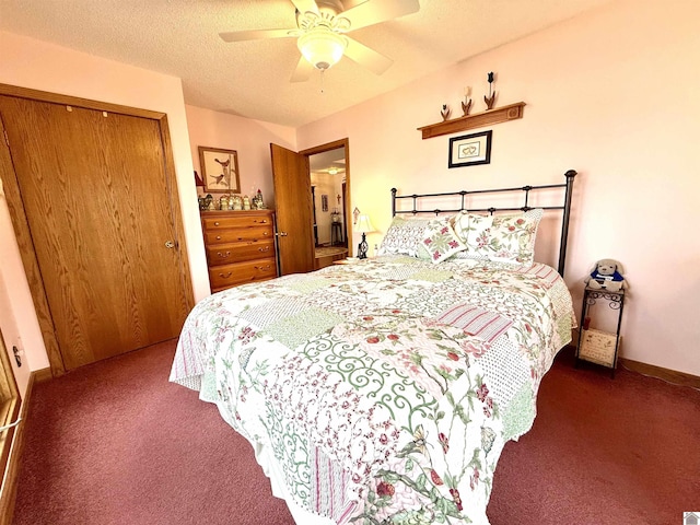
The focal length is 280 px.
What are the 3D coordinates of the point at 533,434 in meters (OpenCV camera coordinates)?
(0.96, 0.90, 1.46)

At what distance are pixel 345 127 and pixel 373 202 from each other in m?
1.04

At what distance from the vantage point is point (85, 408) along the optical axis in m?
1.79

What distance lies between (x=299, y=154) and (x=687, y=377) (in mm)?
4310

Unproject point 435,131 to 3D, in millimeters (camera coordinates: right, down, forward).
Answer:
(829, -1262, 2684)

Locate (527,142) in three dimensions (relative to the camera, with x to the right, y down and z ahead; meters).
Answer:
(1.42, -0.95, 2.21)

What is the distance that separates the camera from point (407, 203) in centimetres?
307

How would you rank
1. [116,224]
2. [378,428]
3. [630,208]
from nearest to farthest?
[378,428] → [630,208] → [116,224]

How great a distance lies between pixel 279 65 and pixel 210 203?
1669mm

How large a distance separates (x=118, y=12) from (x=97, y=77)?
738mm

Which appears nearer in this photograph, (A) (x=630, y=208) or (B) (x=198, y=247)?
(A) (x=630, y=208)

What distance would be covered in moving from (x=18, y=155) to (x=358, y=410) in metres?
2.88

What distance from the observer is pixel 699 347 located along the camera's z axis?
173cm

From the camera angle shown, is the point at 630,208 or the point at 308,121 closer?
the point at 630,208

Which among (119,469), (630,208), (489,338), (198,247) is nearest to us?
(489,338)

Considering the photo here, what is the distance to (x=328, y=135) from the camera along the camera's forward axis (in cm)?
371

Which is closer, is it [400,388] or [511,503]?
[400,388]

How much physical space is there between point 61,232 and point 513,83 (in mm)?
3703

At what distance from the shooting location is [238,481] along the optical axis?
1270mm

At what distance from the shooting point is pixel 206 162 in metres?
3.31

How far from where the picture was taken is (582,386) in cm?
182

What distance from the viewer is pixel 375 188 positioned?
3.33m

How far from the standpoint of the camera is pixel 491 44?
7.16ft
